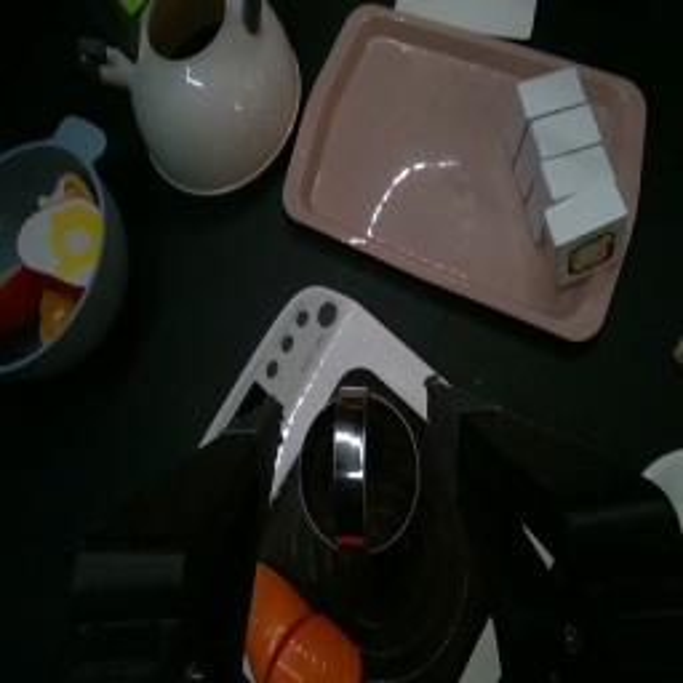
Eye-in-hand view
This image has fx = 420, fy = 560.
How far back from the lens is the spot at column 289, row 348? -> 25.8 cm
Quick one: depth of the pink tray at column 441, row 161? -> 27.9 cm
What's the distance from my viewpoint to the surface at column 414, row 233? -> 27.0 cm
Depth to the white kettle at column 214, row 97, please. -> 25.5 cm
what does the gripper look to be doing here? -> probably handling the dark round lid
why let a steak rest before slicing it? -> Resting helps it hold on to its juices instead of losing them on the board.
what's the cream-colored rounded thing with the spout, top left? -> a kettle
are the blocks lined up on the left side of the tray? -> no, they're on the right side
